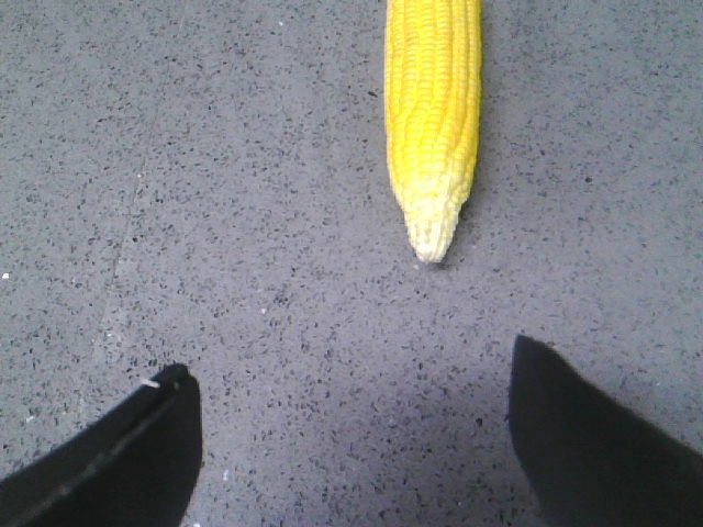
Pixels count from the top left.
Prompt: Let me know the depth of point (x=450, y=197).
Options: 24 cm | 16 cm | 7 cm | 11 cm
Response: 24 cm

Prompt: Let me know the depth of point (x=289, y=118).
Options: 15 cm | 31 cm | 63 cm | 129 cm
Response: 31 cm

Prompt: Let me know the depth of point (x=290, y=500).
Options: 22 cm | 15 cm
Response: 22 cm

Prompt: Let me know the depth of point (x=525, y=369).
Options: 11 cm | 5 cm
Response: 11 cm

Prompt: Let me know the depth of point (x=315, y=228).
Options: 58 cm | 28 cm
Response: 28 cm

